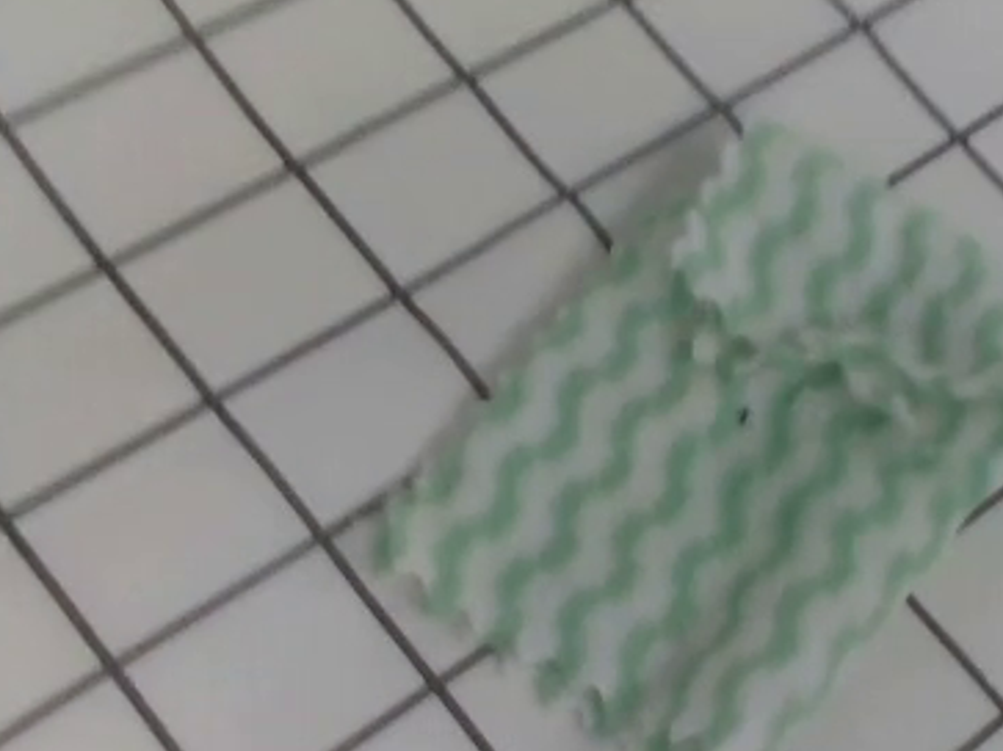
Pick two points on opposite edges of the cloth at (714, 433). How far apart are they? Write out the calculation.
Physical span ~ 10.1 cm
Edge pixels: (570, 307), (901, 596)
Span in the image = sqrt((901 - 570)**2 + (596 - 307)**2) = 439 px
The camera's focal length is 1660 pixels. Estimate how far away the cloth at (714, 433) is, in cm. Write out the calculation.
Depth = focal length * physical span / span in the image = 1660 * 10.1 / 439 = 38.2 cm
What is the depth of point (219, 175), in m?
0.38
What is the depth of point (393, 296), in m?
0.38
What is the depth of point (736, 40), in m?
0.43
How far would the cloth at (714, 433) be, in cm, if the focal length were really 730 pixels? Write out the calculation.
Depth = focal length * physical span / span in the image = 730 * 10.1 / 439 = 16.8 cm
